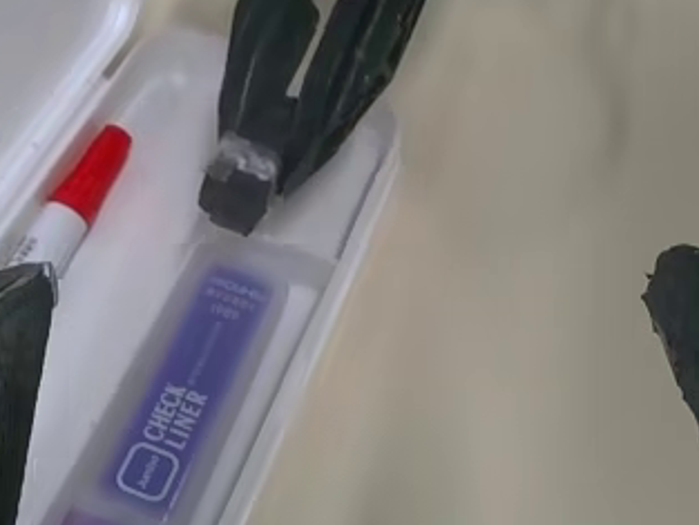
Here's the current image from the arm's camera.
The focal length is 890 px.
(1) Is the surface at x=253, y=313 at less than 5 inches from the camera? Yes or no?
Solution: no
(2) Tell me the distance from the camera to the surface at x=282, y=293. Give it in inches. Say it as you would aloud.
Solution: eleven inches
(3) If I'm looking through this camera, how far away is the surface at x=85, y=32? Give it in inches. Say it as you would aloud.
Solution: eleven inches
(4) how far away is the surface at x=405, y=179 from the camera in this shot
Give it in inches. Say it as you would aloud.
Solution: twelve inches
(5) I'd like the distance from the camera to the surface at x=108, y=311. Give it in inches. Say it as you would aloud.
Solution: ten inches
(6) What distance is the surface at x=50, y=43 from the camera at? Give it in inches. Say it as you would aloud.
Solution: ten inches
